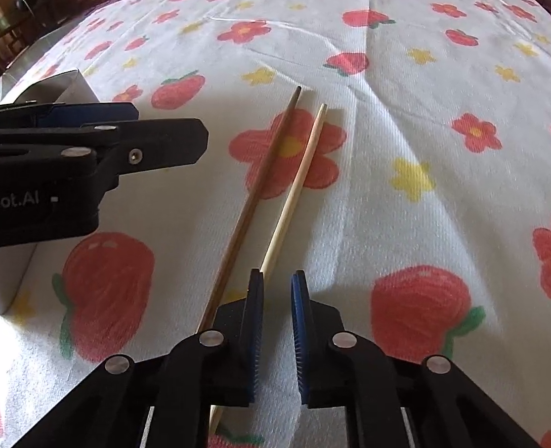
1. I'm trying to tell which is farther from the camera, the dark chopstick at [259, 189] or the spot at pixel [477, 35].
The spot at pixel [477, 35].
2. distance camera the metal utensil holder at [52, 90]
~0.220 metres.
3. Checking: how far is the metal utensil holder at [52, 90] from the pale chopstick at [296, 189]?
~0.266 metres.
